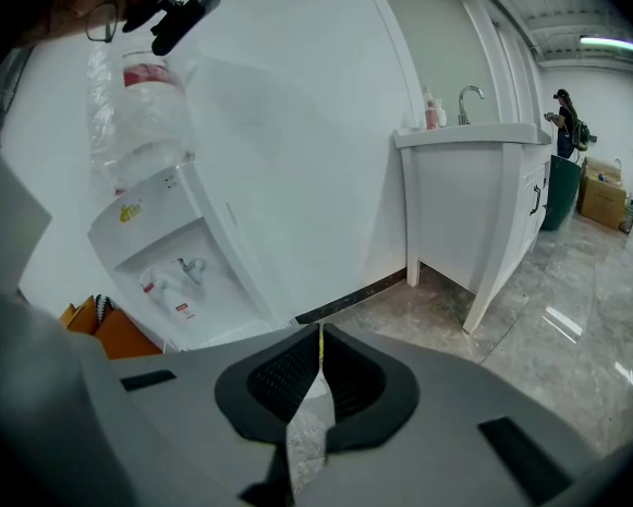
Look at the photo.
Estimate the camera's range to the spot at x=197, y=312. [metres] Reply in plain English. The spot at x=197, y=312 lies at roughly 0.343 m from the camera.
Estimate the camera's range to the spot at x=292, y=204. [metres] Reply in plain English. The spot at x=292, y=204 lies at roughly 0.596 m from the camera.
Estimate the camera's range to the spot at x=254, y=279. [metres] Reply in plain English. The spot at x=254, y=279 lies at roughly 0.341 m from the camera.
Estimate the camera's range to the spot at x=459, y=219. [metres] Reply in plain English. The spot at x=459, y=219 lies at roughly 0.486 m from the camera.
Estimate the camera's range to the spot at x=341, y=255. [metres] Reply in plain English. The spot at x=341, y=255 lies at roughly 0.749 m from the camera.
